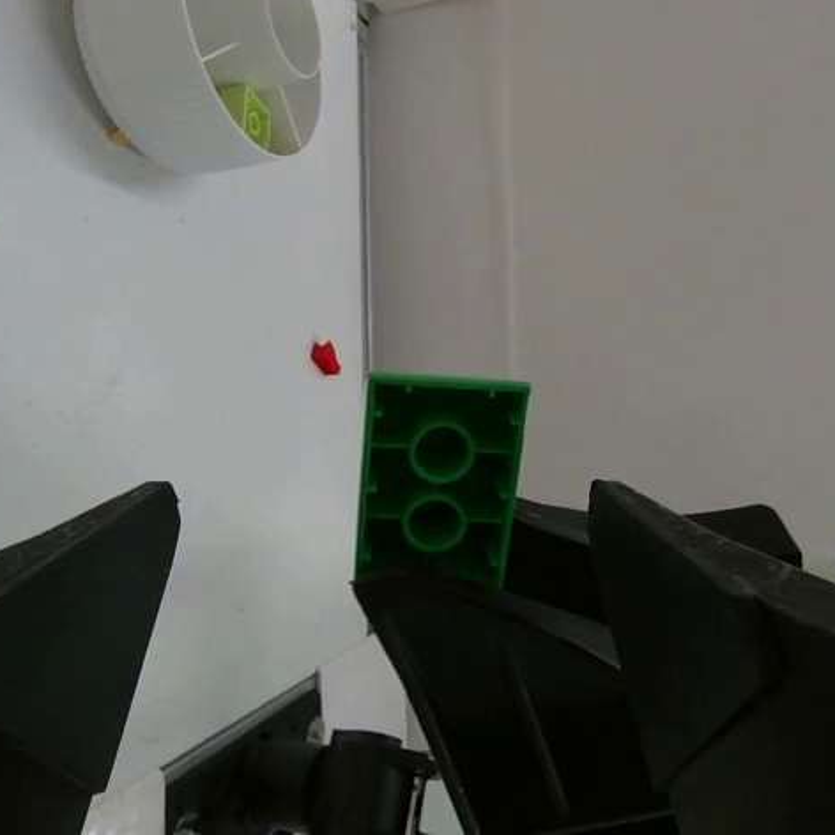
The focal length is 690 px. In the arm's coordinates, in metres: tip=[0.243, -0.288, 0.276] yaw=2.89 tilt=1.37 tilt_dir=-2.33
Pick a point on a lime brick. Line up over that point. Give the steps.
Lime brick: at (250, 112)
Going straight down, the gripper lands at: (377, 495)
Gap right in the picture ≈ 0.197 m, after correcting for the viewing angle (in raw pixels, the point is left of the landing spot)
Gap up in the picture ≈ 0.246 m
Picture right, in the arm's axes = (cos(yaw), sin(yaw)) = (cos(2.89), sin(2.89)) = (-0.969, 0.249)
Picture up, in the arm's axes = (-sin(yaw), cos(yaw)) = (-0.249, -0.969)
Move = gap right × picture right + gap up × picture up = 0.197 × (-0.969, 0.249) + 0.246 × (-0.249, -0.969) = (-0.252, -0.189) m
New position = tip + move = (0.243, -0.288) + (-0.252, -0.189) = (-0.009, -0.477) m
Distance to move = √((-0.252)² + (-0.189)²) = 0.315 m
Already lined up (within 0.02 m)? 0.315 ≥ 0.02, so no
